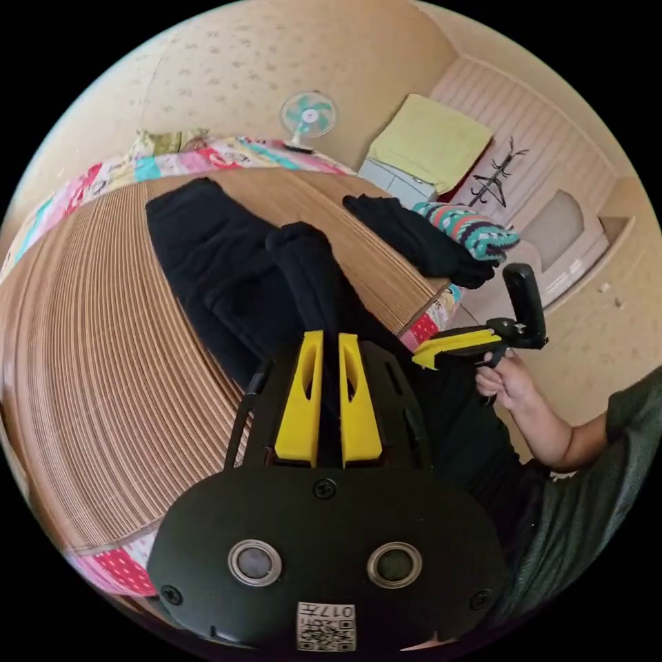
**Please verify whether the lens is less than 9 cm from the surface at <209, 460>. Return a boolean.**
false

**Please verify whether the lens is less than 12 cm from the surface at <176, 332>. Return a boolean.**
false

**Please verify whether the lens is less than 16 cm from the black pants seen at <227, 269>. Return a boolean.**
false

**Please verify whether the lens is less than 34 cm from the surface at <161, 352>. Return a boolean.**
true

